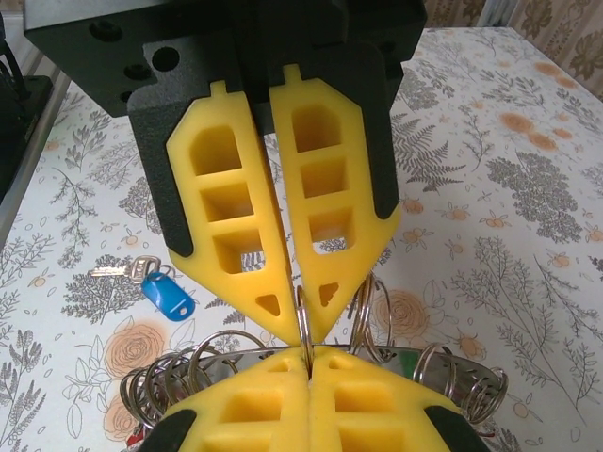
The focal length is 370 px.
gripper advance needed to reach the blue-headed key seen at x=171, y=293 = 16.1 centimeters
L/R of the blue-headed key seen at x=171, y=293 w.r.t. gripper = left
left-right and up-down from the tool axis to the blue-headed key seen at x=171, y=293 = 10.1 centimeters left and 9.2 centimeters down
